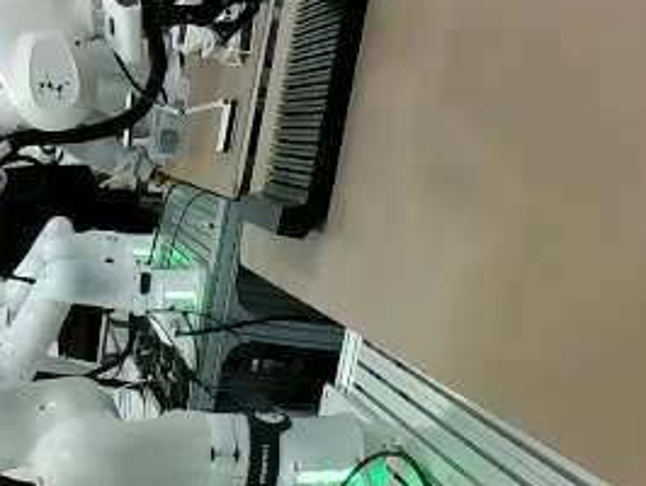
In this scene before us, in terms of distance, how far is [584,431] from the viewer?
0.443 meters

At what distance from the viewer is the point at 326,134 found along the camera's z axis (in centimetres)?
87.2

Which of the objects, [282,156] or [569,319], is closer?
[569,319]

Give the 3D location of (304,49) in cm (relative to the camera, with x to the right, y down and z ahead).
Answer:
(-2.0, -21.9, 97.1)

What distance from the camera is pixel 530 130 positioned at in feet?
1.783

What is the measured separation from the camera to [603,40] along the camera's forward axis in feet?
1.577

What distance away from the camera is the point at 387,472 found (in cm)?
97.6

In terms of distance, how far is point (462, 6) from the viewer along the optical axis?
65.8 cm

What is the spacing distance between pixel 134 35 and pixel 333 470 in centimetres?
54.3

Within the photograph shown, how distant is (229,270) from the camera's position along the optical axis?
2.108 meters

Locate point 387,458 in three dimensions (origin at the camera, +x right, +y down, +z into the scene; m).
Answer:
(0.075, 0.248, 0.985)

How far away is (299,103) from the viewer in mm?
947

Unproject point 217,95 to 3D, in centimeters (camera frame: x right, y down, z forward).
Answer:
(-27.5, -38.7, 225.8)

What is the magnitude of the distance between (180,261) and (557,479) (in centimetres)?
188.9

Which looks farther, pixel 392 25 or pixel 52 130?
pixel 52 130

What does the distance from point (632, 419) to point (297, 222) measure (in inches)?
20.21

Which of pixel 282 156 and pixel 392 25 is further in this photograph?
pixel 282 156

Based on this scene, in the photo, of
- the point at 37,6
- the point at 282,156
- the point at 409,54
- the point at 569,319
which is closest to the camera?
the point at 569,319

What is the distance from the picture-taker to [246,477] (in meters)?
0.993

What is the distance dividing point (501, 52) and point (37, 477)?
68.3 cm

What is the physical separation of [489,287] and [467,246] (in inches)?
1.80

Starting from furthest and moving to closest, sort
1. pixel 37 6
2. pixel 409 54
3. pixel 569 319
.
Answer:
pixel 37 6
pixel 409 54
pixel 569 319

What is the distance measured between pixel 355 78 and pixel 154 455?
47.0 cm
